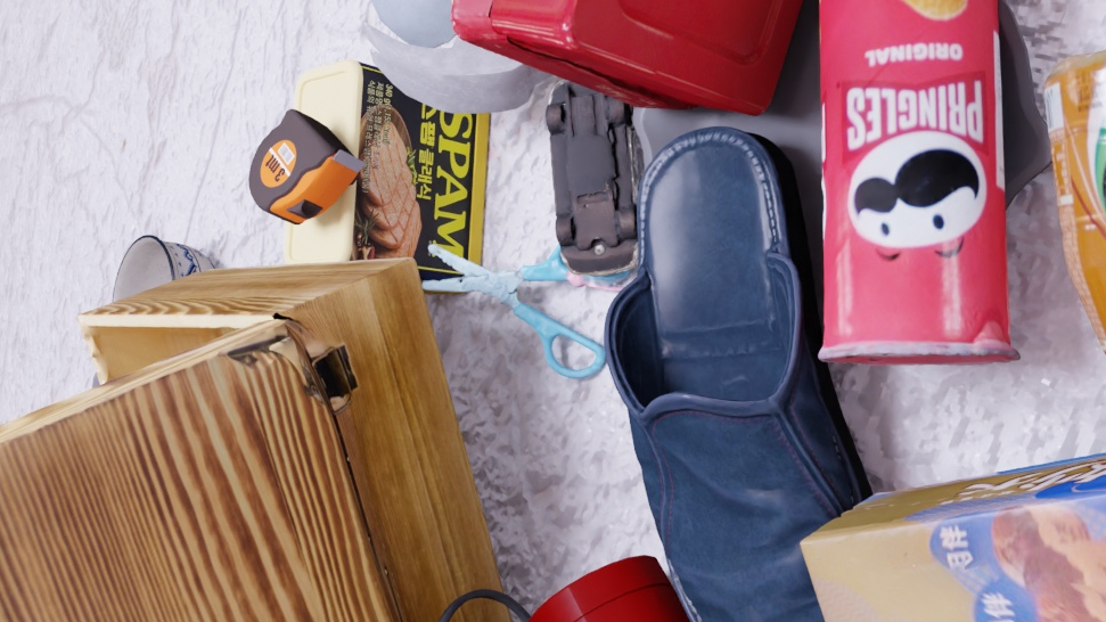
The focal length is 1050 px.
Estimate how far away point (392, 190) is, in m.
0.627
